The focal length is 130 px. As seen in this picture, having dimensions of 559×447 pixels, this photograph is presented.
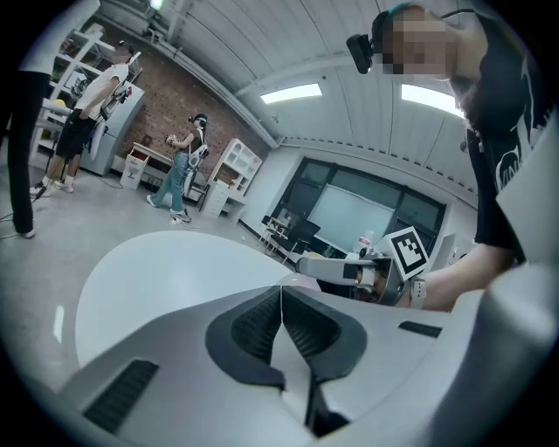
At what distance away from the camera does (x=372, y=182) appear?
2.555m

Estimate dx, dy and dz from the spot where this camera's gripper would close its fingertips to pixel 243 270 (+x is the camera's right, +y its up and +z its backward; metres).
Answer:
(-0.107, -0.077, -0.230)

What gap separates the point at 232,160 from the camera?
118.66 inches

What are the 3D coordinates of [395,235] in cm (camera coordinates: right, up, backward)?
(15.5, -1.7, -14.4)

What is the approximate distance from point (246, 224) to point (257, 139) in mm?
2526

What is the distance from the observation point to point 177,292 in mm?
163

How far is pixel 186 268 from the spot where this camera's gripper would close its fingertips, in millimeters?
226

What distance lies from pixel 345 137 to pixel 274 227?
2.537 meters

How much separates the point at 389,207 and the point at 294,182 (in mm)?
2406

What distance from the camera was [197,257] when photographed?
0.898 ft

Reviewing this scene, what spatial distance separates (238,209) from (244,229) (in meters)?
0.582

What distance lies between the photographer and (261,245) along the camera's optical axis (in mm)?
2867

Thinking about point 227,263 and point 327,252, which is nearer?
point 227,263

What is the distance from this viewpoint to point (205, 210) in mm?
2715

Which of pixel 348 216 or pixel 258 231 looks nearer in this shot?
pixel 348 216

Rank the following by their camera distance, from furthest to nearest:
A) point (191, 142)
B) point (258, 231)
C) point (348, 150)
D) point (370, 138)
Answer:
1. point (258, 231)
2. point (348, 150)
3. point (370, 138)
4. point (191, 142)

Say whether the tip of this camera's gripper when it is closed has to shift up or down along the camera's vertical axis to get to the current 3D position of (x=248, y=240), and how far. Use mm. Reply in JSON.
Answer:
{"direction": "down", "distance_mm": 333}

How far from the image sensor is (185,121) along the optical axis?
6.642 ft

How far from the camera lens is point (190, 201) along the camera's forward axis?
2.919 m

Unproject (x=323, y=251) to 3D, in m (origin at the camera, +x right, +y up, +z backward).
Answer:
(0.979, -0.639, -2.822)

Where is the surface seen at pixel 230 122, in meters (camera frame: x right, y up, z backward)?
(-1.231, 2.490, -2.711)

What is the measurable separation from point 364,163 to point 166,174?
164.62 inches

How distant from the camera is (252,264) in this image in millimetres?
391

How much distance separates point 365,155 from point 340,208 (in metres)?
1.262

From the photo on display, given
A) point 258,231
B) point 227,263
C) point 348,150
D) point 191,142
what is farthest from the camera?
point 258,231

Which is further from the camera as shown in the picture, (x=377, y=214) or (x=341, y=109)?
(x=377, y=214)

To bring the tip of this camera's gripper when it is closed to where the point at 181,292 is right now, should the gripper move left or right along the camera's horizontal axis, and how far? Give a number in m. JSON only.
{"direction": "left", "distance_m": 0.166}
